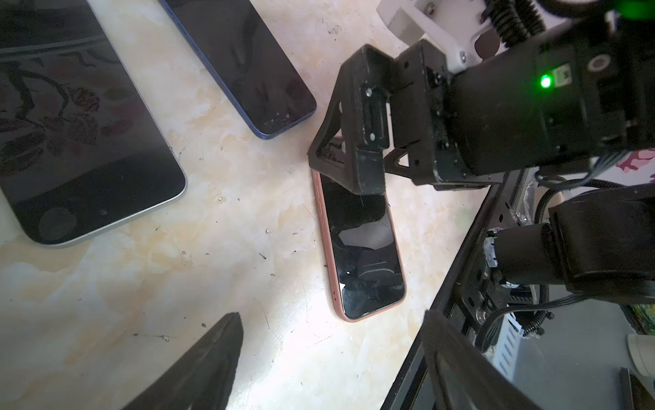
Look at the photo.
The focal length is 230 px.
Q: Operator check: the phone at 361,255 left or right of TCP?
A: right
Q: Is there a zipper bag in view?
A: no
